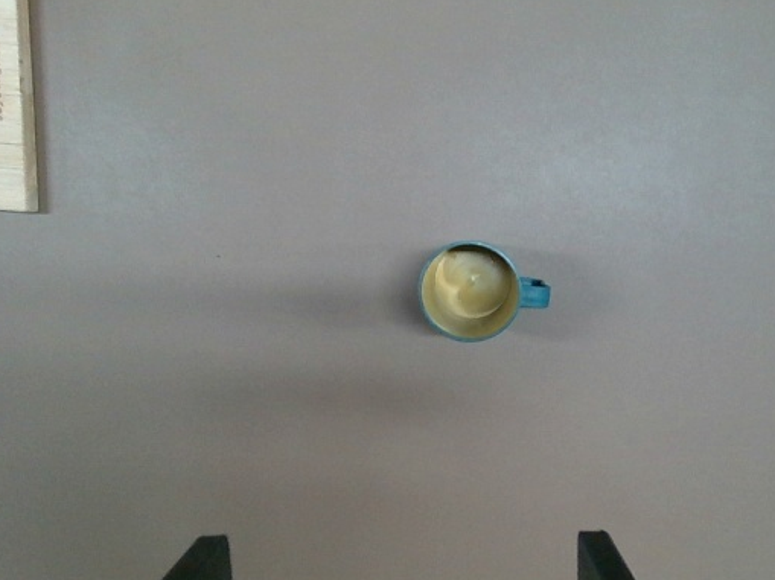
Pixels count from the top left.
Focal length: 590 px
Sideways and up-down adjustment to point the claw at the cup seen at (x=475, y=293)?
Move the gripper 4.2 cm to the right and 4.5 cm up.

What is the remaining forward travel for the fingers to reach the cup seen at (x=475, y=293)?
Still 40.7 cm.

